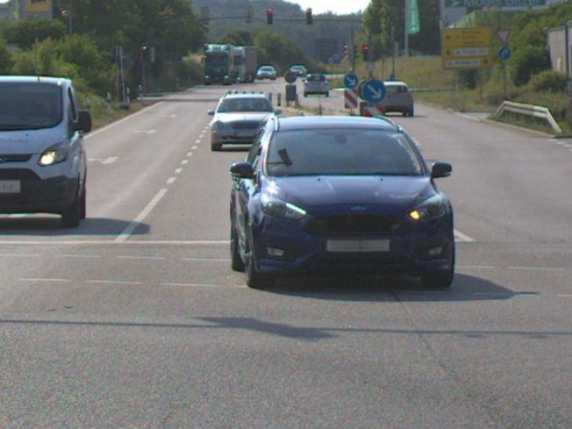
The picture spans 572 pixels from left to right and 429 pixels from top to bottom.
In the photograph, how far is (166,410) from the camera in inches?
617

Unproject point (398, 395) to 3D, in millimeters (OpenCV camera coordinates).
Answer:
(616, 983, 16496)

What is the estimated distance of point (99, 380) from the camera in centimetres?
1726

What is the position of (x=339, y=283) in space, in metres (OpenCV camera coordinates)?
(0.47, 0.61, 26.48)

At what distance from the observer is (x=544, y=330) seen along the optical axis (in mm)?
21248

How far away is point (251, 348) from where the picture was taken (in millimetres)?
19615

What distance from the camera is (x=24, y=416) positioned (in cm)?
1532

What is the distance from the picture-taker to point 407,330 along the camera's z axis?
21252 mm

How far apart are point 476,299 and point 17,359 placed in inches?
261

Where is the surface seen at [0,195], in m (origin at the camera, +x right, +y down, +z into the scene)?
(-3.59, -0.24, 37.79)

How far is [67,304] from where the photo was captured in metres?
23.4

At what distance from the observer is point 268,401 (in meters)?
16.2

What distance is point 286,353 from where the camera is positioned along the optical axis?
19.2m
